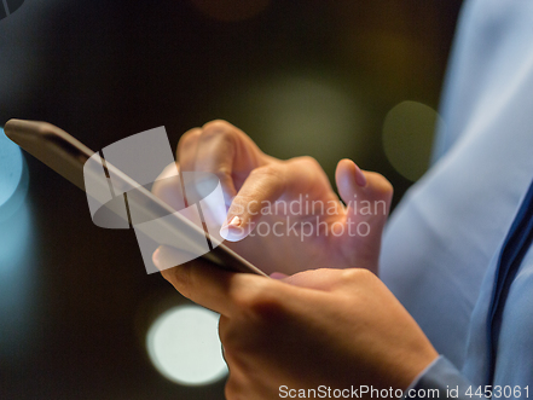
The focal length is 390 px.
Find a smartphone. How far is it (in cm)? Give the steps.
Position in the image: (139, 196)
Edges: (9, 121), (265, 276)
Span in the image = √((265 - 9)² + (276 - 121)²) = 299 px
True span ≈ 13.5 cm
Distance = focal length × true span / span in the image = 390 × 13.5 / 299 = 17.6 cm
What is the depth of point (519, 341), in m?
0.227
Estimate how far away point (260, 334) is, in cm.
19.2
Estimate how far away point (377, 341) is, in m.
0.188
